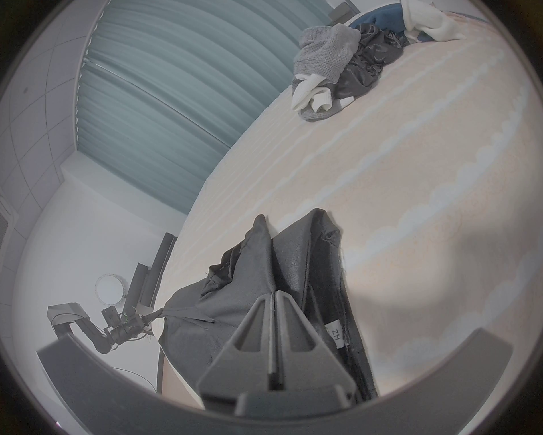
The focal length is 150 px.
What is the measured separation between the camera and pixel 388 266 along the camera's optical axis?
8.0 cm

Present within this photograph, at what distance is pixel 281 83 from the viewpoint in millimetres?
1058

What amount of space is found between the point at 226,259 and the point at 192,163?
76.53 inches

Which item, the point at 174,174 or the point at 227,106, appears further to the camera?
the point at 174,174

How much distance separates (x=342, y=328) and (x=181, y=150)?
82.72 inches

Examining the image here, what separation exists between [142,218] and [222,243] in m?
2.488

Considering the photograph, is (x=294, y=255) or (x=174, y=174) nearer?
(x=294, y=255)

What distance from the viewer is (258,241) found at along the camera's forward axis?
179mm

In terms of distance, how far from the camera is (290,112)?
16.15 inches

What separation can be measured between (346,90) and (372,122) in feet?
0.317

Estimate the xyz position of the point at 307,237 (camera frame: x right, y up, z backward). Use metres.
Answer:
(0.029, -0.016, -0.115)

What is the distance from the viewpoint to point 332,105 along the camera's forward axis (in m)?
0.200

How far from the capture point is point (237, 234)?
0.265 metres

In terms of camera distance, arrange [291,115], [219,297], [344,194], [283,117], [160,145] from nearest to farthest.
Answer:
[344,194]
[219,297]
[291,115]
[283,117]
[160,145]

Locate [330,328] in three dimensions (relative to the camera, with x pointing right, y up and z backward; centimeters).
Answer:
(4.1, -7.8, -8.5)

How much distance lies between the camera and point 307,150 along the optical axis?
0.221 m

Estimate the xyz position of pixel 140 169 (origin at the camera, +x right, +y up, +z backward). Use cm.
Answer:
(-193.3, 70.8, -167.0)

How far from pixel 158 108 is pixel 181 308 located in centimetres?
195.0

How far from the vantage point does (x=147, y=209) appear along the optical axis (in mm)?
1968

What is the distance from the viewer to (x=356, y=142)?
14.9 centimetres

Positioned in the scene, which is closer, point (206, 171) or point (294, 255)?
point (294, 255)

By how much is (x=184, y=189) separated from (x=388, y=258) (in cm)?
248.0

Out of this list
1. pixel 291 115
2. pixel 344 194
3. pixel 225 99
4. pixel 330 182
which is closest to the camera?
pixel 344 194
